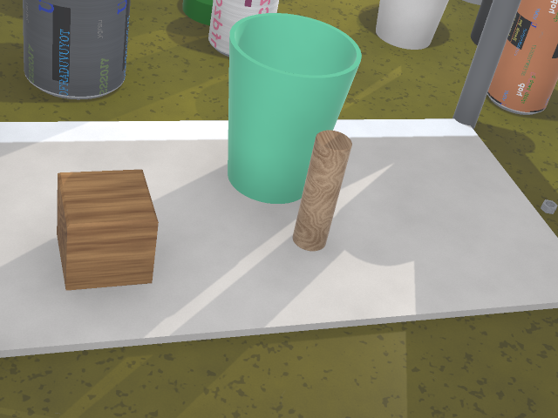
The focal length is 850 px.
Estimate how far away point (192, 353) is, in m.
0.447
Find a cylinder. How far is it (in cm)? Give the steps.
Location: (322, 189)
Opposite edges: (304, 186), (339, 195)
Apparent size = sqrt((339 - 304)^2 + (195 - 186)^2) = 36 px
True size: about 2.1 cm
Depth = focal length * true size / apparent size = 850 * 2.1 / 36 = 49.6 cm
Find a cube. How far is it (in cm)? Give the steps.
Location: (105, 229)
Opposite edges: (104, 171), (110, 286)
Apparent size = sqrt((110 - 104)^2 + (286 - 171)^2) = 115 px
True size: about 6.3 cm
Depth = focal length * true size / apparent size = 850 * 6.3 / 115 = 46.6 cm
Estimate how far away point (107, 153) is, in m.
0.564
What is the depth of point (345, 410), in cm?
43.4
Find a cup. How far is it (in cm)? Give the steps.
Location: (282, 100)
Opposite edges: (292, 202), (296, 15)
Apparent size = sqrt((296 - 292)^2 + (202 - 15)^2) = 187 px
True size: about 11.9 cm
Depth = focal length * true size / apparent size = 850 * 11.9 / 187 = 54.1 cm
